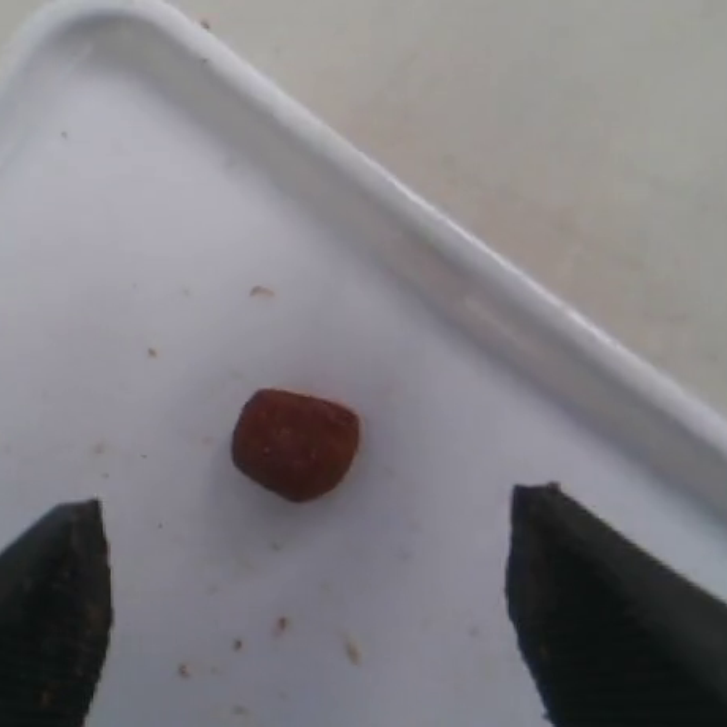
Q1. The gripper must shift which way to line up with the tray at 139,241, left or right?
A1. left

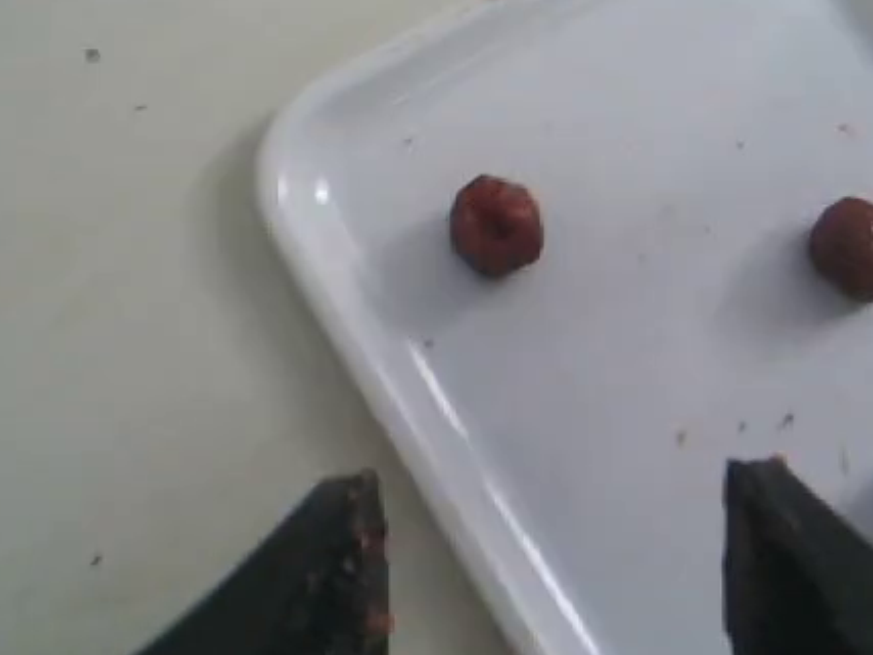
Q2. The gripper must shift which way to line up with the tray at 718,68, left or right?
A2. right

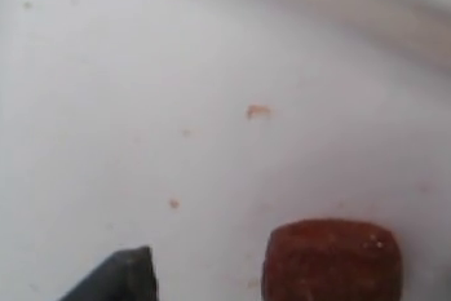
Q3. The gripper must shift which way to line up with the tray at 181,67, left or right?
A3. left

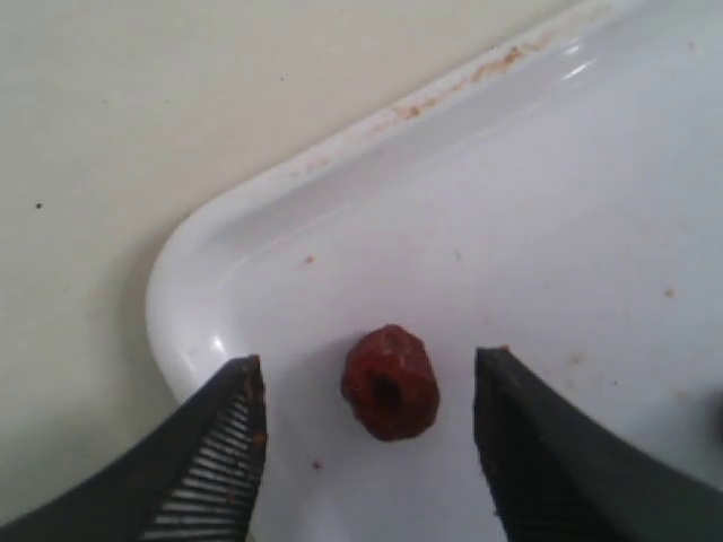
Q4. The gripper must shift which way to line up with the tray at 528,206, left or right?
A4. right

